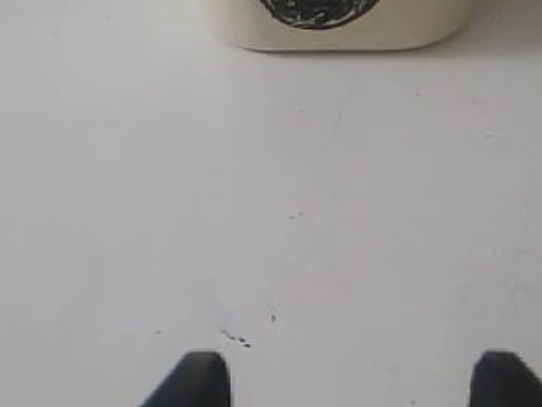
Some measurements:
* **the surface at column 308, row 81 vs the surface at column 345, row 267 nearer camera:** surface at column 345, row 267
* **real distance the surface at column 303, row 61 to the surface at column 294, row 43 (centimeters):** 1.2
* **viewer distance to the surface at column 303, row 61 (centimeters):** 49.7
